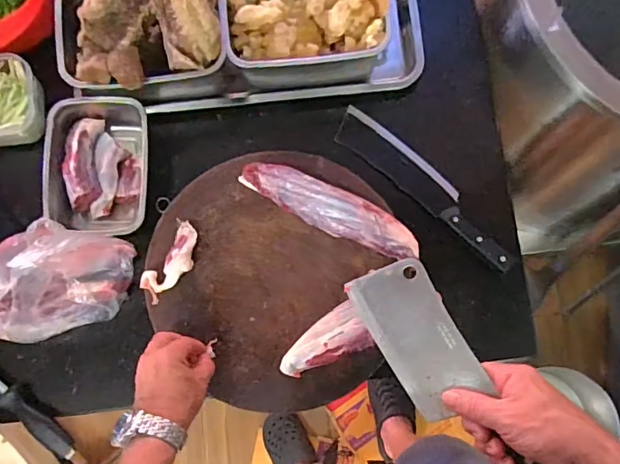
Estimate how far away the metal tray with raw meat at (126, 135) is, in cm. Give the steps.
Endpoints: (108, 96), (108, 235)
Physical span ≈ 18.7 cm
Span in pixels = 235 − 96 = 139 px
Focal length ≈ 490 px
Distance = focal length × physical span ÷ span in pixels = 490 × 18.7 ÷ 139 = 65.9 cm
